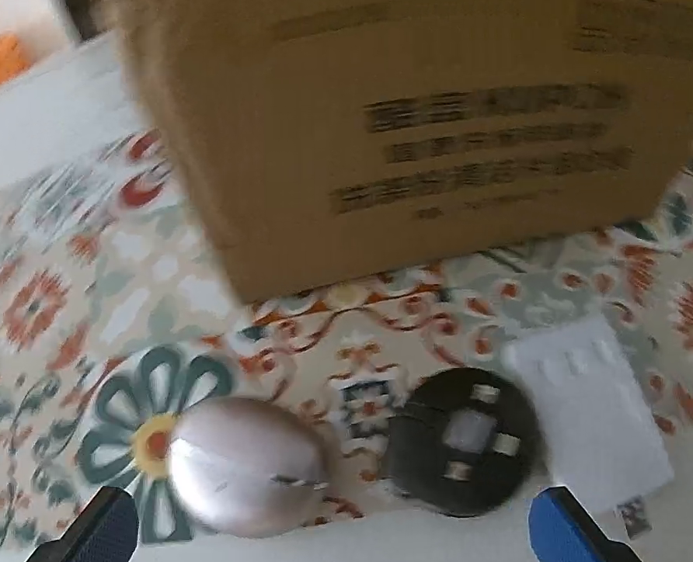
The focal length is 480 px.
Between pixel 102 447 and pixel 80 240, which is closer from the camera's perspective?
pixel 102 447

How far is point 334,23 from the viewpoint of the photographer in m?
0.119

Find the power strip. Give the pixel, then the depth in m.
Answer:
(586, 418), 0.157 m

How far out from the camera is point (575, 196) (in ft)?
0.654

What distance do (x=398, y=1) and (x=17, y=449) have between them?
0.251 metres

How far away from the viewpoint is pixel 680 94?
0.155 metres

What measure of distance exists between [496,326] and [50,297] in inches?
9.60

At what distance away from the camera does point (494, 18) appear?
0.406 feet

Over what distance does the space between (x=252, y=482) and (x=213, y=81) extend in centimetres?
12.6

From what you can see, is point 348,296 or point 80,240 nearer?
point 348,296

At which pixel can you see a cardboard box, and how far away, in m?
[418,84], 0.140 m

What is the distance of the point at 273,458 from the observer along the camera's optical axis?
151mm

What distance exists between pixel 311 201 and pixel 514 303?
0.339 ft

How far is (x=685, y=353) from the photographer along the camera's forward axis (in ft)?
0.603

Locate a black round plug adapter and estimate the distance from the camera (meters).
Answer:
(463, 453), 0.146 meters

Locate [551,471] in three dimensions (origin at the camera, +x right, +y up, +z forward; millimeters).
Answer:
(74, -65, 149)

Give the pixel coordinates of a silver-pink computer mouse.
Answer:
[246,470]

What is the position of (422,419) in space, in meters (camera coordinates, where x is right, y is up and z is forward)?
(0.026, -0.046, 0.155)

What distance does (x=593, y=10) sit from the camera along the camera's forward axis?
12.3 cm

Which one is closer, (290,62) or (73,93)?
(290,62)

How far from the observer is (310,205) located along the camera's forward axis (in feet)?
0.569
